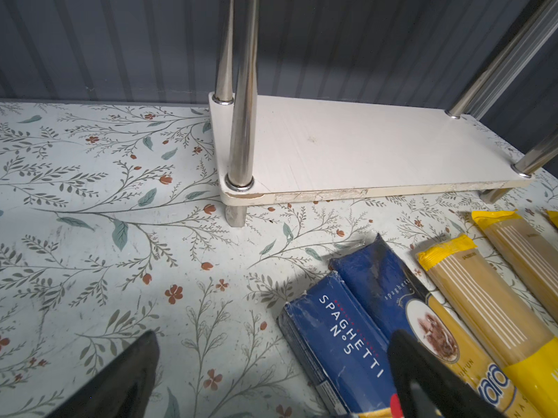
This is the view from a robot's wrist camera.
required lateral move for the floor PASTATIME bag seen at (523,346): Right
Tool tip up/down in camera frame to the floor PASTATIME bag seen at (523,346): Down
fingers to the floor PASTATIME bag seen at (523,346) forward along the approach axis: 8.8 centimeters
